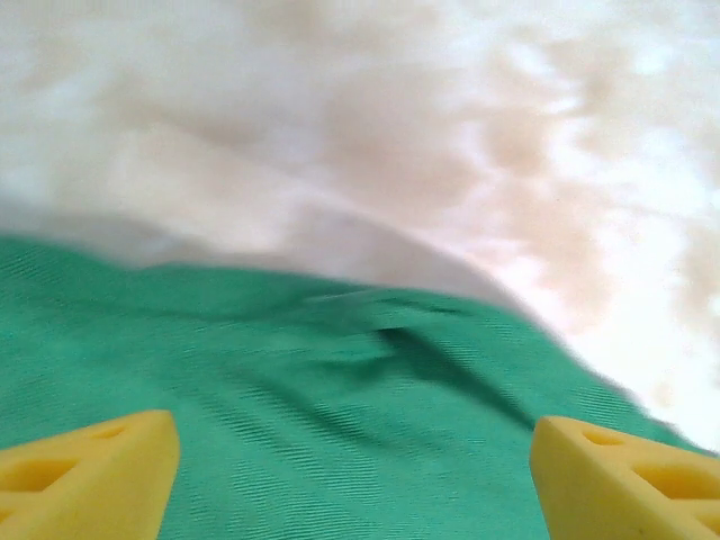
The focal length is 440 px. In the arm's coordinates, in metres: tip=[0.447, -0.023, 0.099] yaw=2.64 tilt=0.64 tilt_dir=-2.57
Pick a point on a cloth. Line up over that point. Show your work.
Cloth: pixel (341, 410)
Going straight down, the gripper lands at: (286, 382)
Gap right in the picture ≈ 0.022 m
Gap up in the picture ≈ -0.011 m
Picture right, in the arm's axes = (cos(yaw), sin(yaw)) = (cos(2.64), sin(2.64)) = (-0.877, 0.481)
Picture up, in the arm's axes = (-sin(yaw), cos(yaw)) = (-0.481, -0.877)
Move = gap right × picture right + gap up × picture up = 0.022 × (-0.877, 0.481) + (-0.011) × (-0.481, -0.877) = (-0.014, 0.020) m
New position = tip + move = (0.447, -0.023) + (-0.014, 0.020) = (0.433, -0.003) m
Distance to move = √((-0.014)² + 0.020²) = 0.024 m
Lined up to begin with (within 0.02 m)? 0.024 ≥ 0.02, so no
